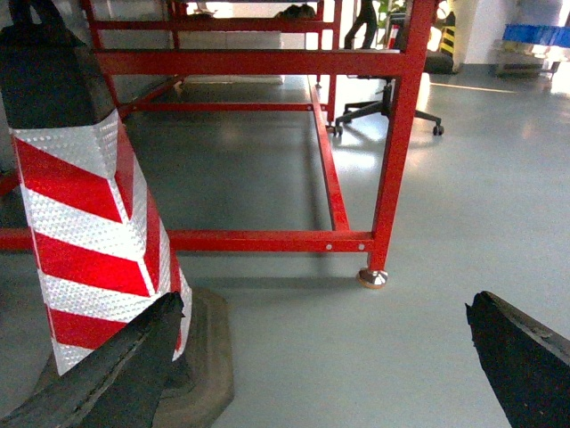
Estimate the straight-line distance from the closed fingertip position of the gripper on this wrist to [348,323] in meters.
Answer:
0.774

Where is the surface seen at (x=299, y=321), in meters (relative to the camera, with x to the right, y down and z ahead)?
(0.020, 0.235, 0.838)

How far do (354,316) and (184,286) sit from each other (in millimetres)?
398

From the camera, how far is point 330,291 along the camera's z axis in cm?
92.3

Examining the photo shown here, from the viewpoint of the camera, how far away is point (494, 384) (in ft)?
0.295

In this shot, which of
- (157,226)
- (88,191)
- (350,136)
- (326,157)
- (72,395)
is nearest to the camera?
(72,395)

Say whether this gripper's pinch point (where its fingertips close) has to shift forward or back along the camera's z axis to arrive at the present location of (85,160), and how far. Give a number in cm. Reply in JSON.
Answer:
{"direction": "forward", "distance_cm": 35.5}

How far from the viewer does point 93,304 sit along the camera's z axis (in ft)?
1.768

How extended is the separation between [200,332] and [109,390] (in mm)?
740

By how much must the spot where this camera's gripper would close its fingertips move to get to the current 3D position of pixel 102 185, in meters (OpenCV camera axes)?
(-0.260, -0.071, 0.373)

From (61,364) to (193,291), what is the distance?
34.1cm

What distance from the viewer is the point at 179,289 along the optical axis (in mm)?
687

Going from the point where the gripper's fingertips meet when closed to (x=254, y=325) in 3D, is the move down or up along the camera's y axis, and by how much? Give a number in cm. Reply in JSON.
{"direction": "down", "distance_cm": 21.8}

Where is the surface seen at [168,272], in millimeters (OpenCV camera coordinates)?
(-222, 93, 646)

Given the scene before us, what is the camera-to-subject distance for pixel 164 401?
637 mm

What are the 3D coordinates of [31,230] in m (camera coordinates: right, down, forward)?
(-0.355, 0.012, 0.485)

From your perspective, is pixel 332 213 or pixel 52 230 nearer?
pixel 52 230

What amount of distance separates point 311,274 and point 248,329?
0.804 feet

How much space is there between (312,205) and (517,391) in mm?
1220

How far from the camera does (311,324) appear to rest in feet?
2.725

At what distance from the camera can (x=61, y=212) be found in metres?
0.476

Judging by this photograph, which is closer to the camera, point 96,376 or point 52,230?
point 96,376

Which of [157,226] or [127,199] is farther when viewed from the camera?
[157,226]

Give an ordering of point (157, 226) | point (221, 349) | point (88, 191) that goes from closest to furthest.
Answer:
point (88, 191)
point (157, 226)
point (221, 349)

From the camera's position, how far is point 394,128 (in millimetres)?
714

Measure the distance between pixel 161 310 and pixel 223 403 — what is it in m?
0.645

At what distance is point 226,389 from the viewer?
66.1 cm
